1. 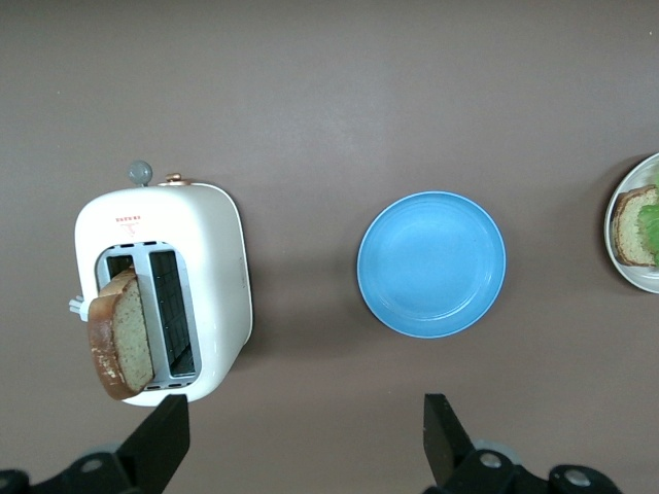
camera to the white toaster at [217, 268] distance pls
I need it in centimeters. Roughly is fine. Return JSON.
{"value_cm": 40}
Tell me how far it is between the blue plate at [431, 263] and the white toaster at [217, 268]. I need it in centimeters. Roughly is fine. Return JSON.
{"value_cm": 29}
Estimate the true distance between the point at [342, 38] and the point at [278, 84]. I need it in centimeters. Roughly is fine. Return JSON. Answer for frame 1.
{"value_cm": 10}
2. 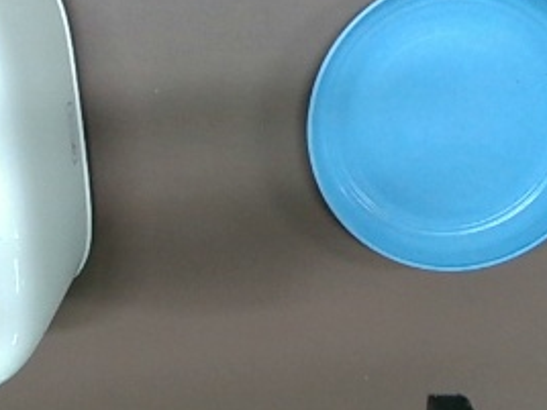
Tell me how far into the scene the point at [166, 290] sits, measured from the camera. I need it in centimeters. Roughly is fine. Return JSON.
{"value_cm": 56}
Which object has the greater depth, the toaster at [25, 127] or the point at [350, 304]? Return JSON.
{"value": "point at [350, 304]"}
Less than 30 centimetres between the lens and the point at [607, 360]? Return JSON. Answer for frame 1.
{"value": false}
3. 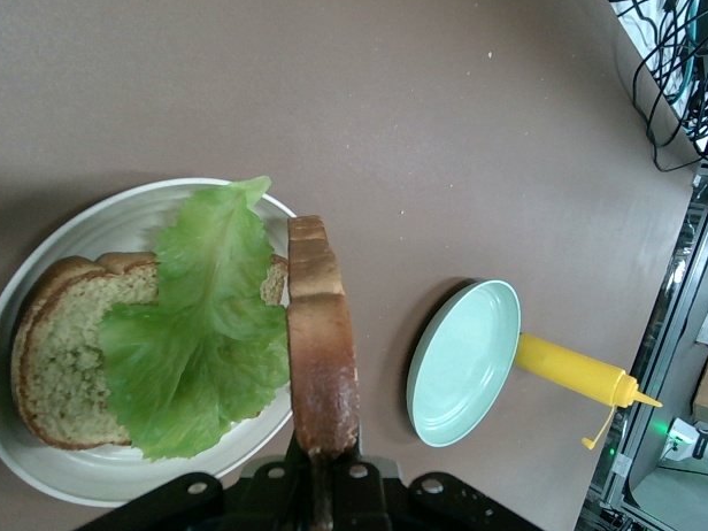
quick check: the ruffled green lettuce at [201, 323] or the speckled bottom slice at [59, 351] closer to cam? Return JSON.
{"value": "speckled bottom slice"}
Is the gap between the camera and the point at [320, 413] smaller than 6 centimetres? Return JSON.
{"value": false}
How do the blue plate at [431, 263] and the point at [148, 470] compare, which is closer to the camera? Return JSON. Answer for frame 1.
{"value": "point at [148, 470]"}
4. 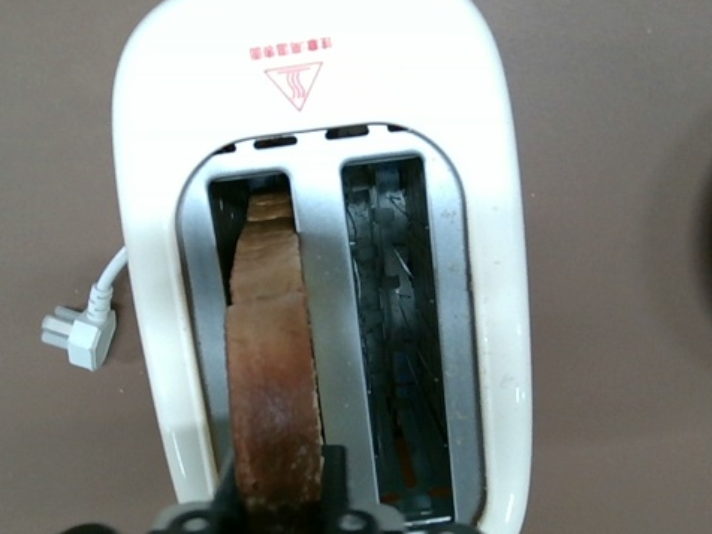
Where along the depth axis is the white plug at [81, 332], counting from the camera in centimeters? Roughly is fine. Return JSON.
{"value_cm": 32}
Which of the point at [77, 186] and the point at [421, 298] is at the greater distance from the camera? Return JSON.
{"value": "point at [77, 186]"}
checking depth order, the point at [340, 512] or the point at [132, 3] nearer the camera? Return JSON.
{"value": "point at [340, 512]"}
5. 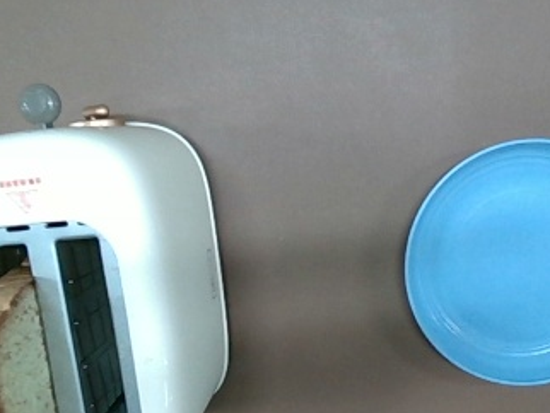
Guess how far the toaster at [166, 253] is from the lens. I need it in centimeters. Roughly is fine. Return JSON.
{"value_cm": 40}
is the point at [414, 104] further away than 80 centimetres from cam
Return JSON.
{"value": false}
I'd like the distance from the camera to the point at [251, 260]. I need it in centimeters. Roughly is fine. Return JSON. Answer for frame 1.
{"value_cm": 54}
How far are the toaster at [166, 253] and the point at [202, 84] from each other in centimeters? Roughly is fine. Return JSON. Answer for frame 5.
{"value_cm": 18}
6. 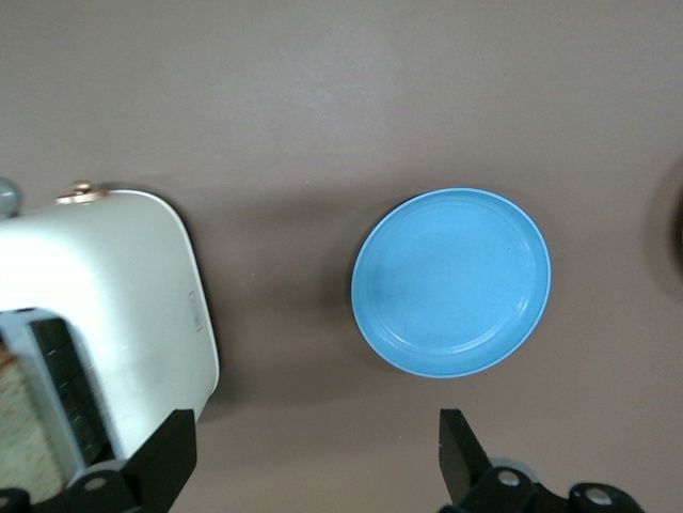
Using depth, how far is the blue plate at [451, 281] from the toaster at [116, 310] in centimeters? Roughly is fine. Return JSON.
{"value_cm": 30}
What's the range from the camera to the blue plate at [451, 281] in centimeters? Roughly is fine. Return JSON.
{"value_cm": 43}
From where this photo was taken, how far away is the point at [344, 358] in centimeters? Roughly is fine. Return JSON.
{"value_cm": 45}
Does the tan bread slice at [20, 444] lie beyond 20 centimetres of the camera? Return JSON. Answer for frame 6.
{"value": true}
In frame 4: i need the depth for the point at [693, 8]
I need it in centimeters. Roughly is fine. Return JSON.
{"value_cm": 33}
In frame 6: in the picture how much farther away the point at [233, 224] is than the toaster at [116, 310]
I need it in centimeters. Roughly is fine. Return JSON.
{"value_cm": 14}
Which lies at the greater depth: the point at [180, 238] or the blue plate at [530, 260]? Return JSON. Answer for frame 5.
{"value": "blue plate at [530, 260]"}
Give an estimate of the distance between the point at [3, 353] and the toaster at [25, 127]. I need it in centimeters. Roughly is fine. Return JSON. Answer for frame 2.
{"value_cm": 11}
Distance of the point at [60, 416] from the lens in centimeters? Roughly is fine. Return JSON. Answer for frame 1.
{"value_cm": 58}
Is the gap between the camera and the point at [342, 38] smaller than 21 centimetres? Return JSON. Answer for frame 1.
{"value": false}
